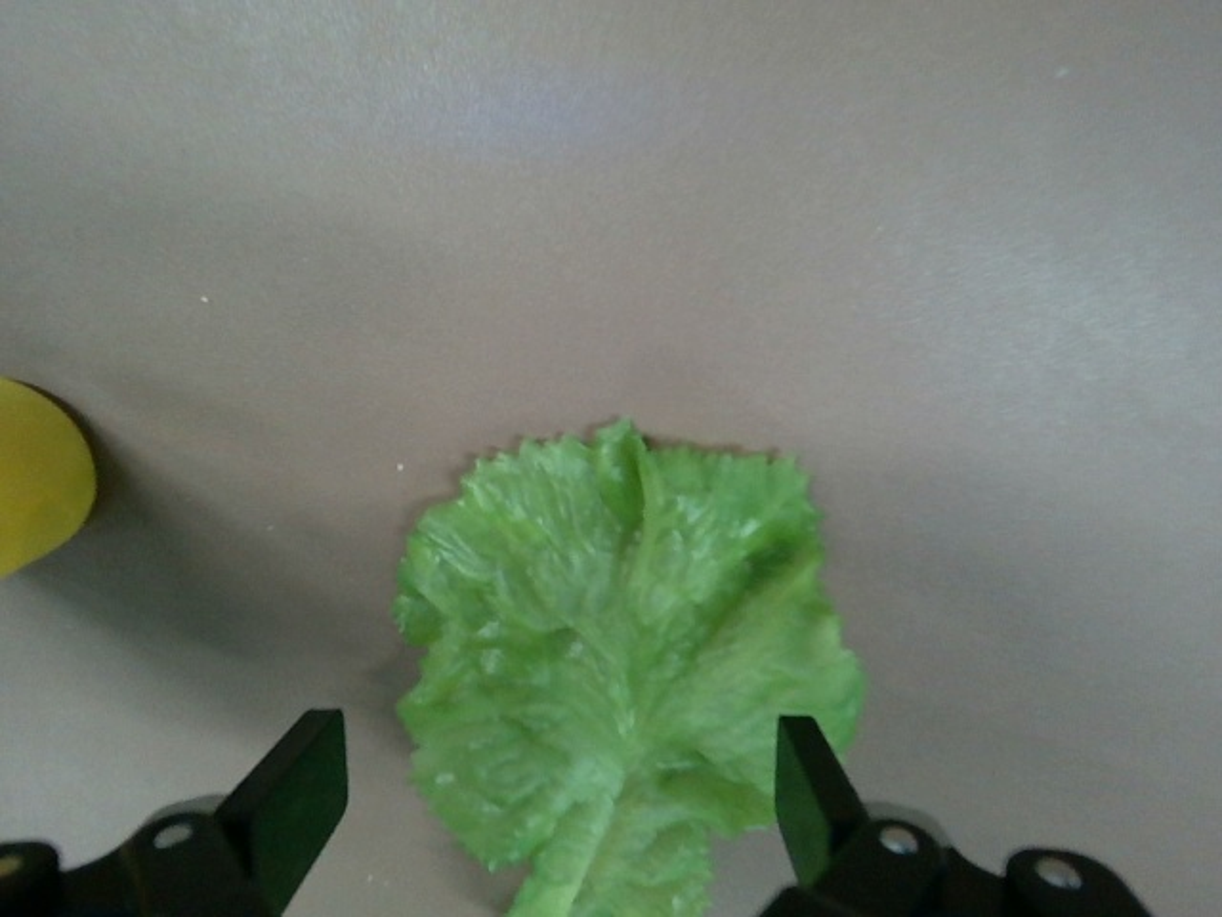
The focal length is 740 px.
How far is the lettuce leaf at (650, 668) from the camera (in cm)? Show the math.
Real size ≈ 11.3 cm
Edges: (419, 678), (856, 660)
Size in the image = √((856 − 419)² + (678 − 660)²) = 437 px
Distance = focal length × real size ÷ size in the image = 740 × 11.3 ÷ 437 = 19.1 cm
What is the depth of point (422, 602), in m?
0.191
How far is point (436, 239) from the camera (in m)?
0.173
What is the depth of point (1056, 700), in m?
0.203
